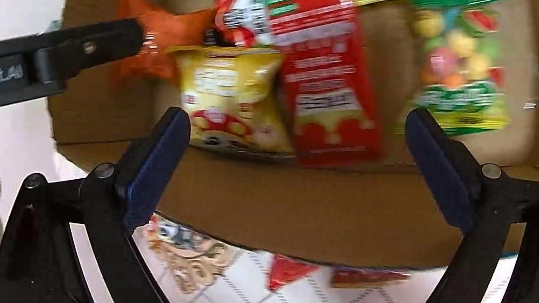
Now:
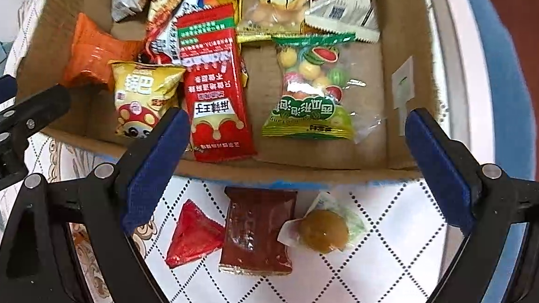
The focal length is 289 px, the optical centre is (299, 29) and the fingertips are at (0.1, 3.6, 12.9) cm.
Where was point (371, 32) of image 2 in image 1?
out of view
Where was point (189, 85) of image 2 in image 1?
[288, 72]
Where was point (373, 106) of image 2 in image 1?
[522, 85]
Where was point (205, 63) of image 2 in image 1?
[311, 40]
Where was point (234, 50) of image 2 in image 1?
[355, 20]
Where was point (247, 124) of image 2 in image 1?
[374, 124]
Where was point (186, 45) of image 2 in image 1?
[278, 15]
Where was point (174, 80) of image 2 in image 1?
[269, 72]
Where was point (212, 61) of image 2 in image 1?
[322, 36]
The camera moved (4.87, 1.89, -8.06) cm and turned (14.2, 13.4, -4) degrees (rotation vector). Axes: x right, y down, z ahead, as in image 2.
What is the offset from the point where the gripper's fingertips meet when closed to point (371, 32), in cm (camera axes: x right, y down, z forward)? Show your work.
In image 1: out of view, so can't triangulate
Depth ≈ 27.3 cm
Right of the camera ≈ 7.0 cm
Down from the camera ≈ 0.3 cm
From the fingertips = (right, down, depth) - fingertips = (7.0, 0.3, 27.3) - (0.1, 3.6, 12.9) = (6.9, -3.3, 14.4) cm
Between the fingers? no
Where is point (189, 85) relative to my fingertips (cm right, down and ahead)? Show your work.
In image 1: (288, 72)
Lens distortion: small
With the camera's turn undone = (288, 72) rotated by (-14.2, -13.4, 4) degrees = (209, 150)
Shift in y = 150 - 85 = 65 px
Pixels from centre = 150 - 29 = 121 px
Depth = (focal length * move down - pixels from centre * move ahead) / shift = (289 * 1.89 - 121 * (-8.06)) / 65 = (546.21 - (-975.26)) / 65 = 1521.47 / 65 = 23.4 cm
Right of the camera ≈ -9.5 cm
Down from the camera ≈ 4.8 cm
From the fingertips = (right, down, depth) - fingertips = (-9.5, 4.8, 23.4) - (0.1, 3.6, 12.9) = (-9.6, 1.2, 10.5) cm
Between the fingers? no
